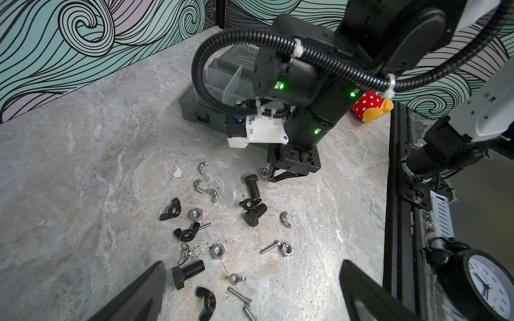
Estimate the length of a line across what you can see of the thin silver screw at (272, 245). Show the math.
Real size ≈ 3.7 cm
Endpoints: (259, 252), (280, 242)
Apparent size = √((280 - 259)² + (252 - 242)²) = 23 px
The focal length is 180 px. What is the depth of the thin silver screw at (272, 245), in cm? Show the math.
Depth = focal length × real size / apparent size = 180 × 3.7 / 23 = 29.0 cm
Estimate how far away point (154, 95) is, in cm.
43.7
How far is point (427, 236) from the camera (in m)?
0.357
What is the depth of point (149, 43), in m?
0.537
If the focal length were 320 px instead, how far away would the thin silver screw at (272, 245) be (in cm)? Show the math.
Depth = focal length × real size / apparent size = 320 × 3.7 / 23 = 51.5 cm
